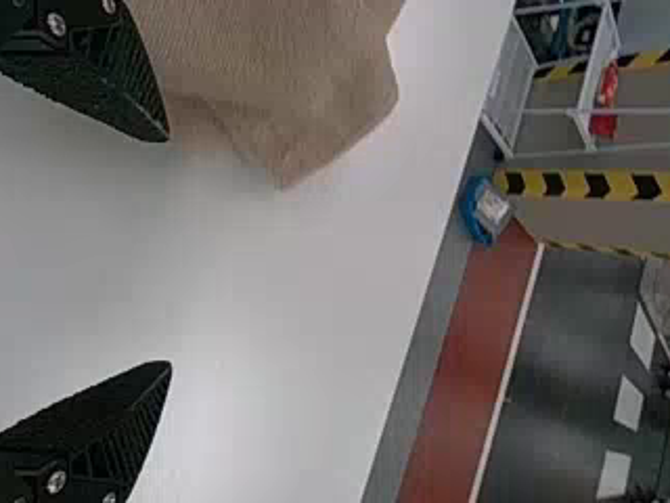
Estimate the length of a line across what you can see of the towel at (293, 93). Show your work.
Actual size ≈ 15.1 cm
Edge pixels: (168, 93), (396, 93)
Size in the image = 396 − 168 = 228 px
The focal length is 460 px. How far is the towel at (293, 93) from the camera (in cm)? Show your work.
Depth = focal length × actual size / size in the image = 460 × 15.1 / 228 = 30.5 cm
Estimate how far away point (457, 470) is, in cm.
247.8
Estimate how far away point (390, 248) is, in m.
0.45
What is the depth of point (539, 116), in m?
2.29
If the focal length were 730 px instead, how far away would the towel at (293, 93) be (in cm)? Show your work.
Depth = focal length × actual size / size in the image = 730 × 15.1 / 228 = 48.3 cm
